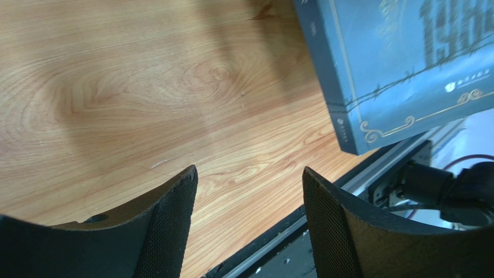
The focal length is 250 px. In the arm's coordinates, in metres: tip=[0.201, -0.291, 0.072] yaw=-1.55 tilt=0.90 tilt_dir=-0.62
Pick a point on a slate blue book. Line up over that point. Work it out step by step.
Slate blue book: at (402, 51)
Going straight down, the gripper lands at: (202, 152)
Gap right in the image ≈ 0.087 m
Gap up in the image ≈ 0.073 m
Image right, in the arm's axes = (cos(yaw), sin(yaw)) = (cos(-1.55), sin(-1.55)) = (0.021, -1.000)
Image up, in the arm's axes = (-sin(yaw), cos(yaw)) = (1.000, 0.021)
Move = gap right * image right + gap up * image up = 0.087 * (0.021, -1.000) + 0.073 * (1.000, 0.021) = (0.075, -0.085) m
Goal = tip + move = (0.201, -0.291) + (0.075, -0.085) = (0.276, -0.376) m
Length of the move = sqrt(0.075^2 + (-0.085)^2) = 0.113 m
Lined up before moving (within 0.02 m)? 0.113 >= 0.02, so no
